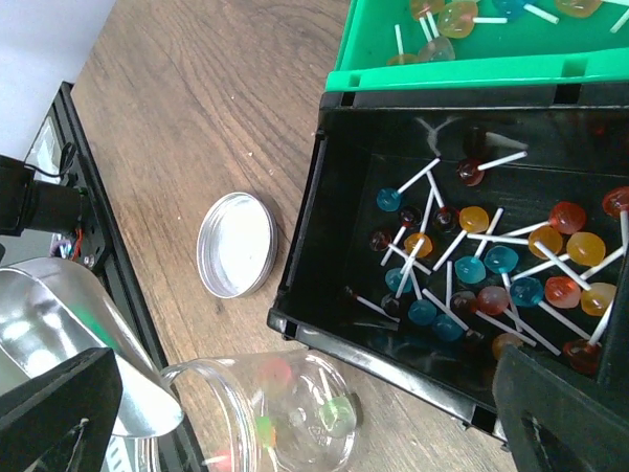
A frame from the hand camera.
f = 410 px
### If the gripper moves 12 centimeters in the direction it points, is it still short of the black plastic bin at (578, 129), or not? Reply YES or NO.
NO.

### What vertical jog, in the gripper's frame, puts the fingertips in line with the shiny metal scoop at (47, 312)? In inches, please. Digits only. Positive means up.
-2.2

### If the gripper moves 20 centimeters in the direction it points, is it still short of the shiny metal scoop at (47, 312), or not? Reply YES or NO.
NO.

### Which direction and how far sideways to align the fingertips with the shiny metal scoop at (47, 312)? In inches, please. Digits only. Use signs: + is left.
5.2

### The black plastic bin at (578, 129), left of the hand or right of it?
right

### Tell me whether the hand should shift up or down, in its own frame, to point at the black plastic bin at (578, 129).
up

